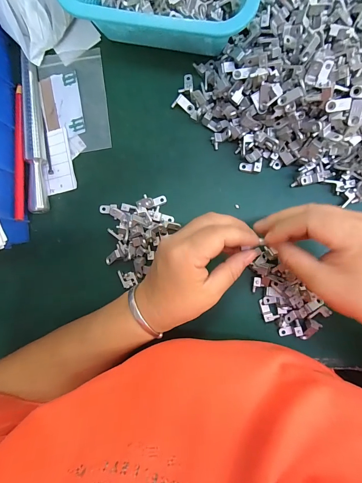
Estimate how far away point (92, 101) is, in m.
0.31
